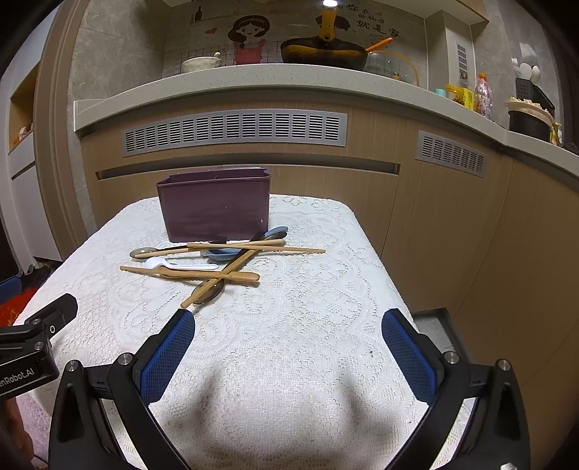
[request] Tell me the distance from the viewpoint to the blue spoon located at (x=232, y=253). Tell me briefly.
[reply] Around 0.325m.
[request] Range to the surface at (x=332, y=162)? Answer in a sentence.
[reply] Its depth is about 0.501m.
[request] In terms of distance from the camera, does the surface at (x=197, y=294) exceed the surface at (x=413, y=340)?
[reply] Yes.
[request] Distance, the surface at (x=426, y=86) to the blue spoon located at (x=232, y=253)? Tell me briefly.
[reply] Just about 1.223m.
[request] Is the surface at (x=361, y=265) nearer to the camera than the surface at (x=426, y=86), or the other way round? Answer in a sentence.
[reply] It looks like the surface at (x=361, y=265) is nearer.
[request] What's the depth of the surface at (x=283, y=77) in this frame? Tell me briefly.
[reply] 0.373m from the camera.
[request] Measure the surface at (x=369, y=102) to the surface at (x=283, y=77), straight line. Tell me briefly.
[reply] Looks like 0.203m.
